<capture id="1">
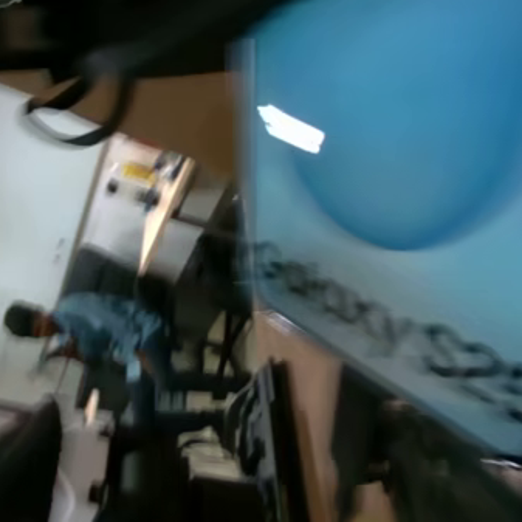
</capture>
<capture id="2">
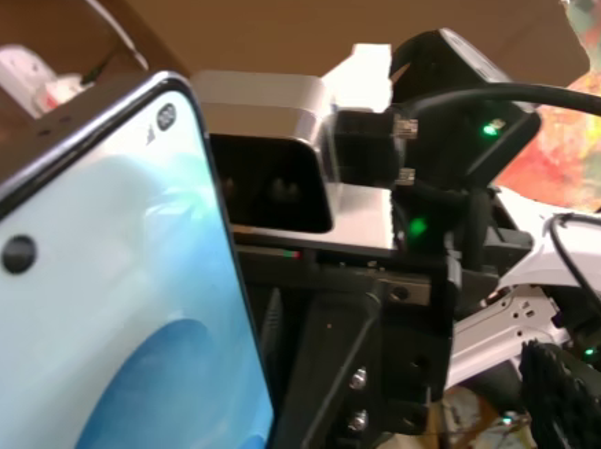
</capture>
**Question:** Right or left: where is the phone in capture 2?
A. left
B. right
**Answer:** A

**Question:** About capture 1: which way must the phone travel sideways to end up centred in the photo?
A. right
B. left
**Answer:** B

